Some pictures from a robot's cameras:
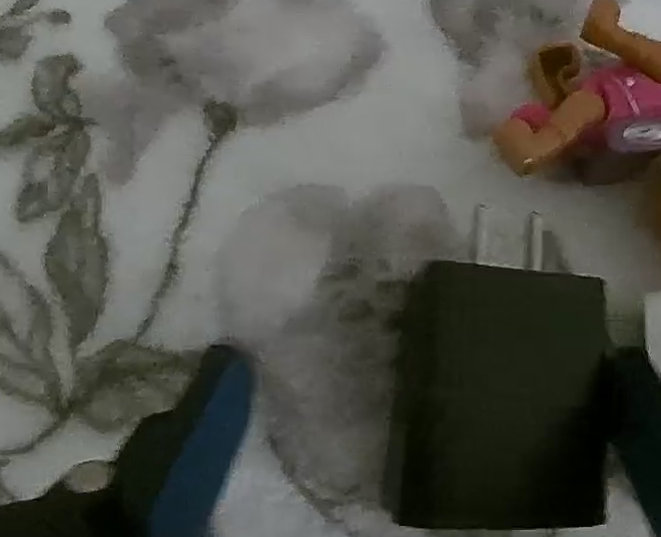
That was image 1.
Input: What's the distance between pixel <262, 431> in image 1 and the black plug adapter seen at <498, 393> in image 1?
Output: Approx. 52 mm
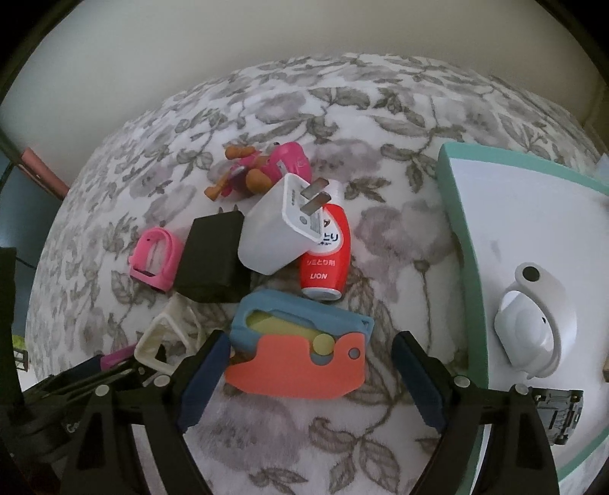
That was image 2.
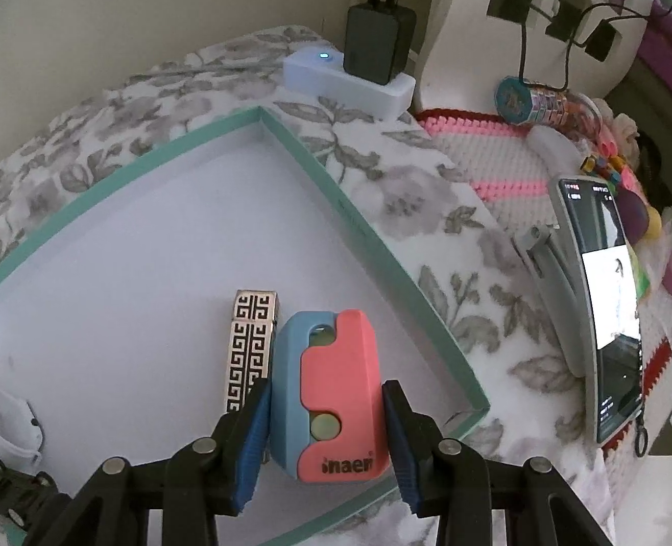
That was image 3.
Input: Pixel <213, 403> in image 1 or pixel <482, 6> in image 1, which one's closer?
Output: Pixel <213, 403> in image 1
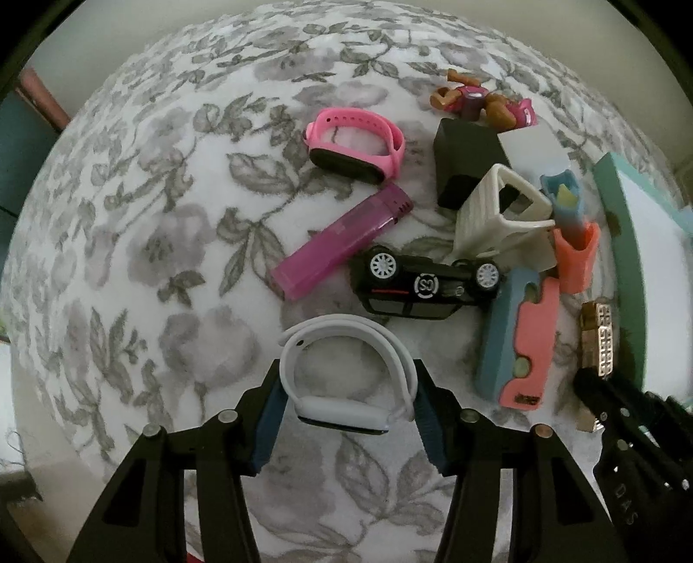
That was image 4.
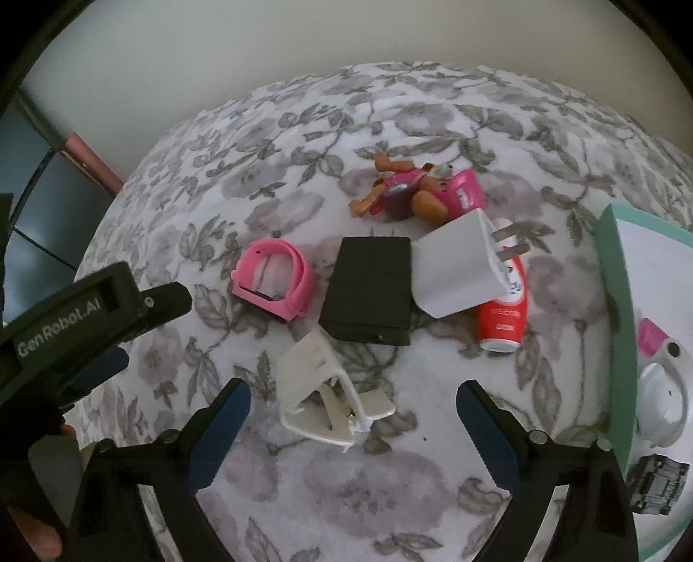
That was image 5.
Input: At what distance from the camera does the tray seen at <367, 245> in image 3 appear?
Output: Approx. 160 mm
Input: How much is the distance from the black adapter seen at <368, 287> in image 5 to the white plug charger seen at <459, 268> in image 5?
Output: Approx. 42 mm
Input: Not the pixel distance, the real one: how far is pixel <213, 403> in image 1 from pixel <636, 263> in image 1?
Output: Approx. 104 mm
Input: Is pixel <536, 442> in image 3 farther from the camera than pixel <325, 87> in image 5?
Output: No
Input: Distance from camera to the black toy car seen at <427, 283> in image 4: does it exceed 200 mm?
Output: No
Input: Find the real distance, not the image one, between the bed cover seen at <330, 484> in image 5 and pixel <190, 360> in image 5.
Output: Approx. 132 mm
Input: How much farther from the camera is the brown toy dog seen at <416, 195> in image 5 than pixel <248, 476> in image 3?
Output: 61 mm
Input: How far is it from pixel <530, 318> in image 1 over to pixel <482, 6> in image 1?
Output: Approx. 85 mm
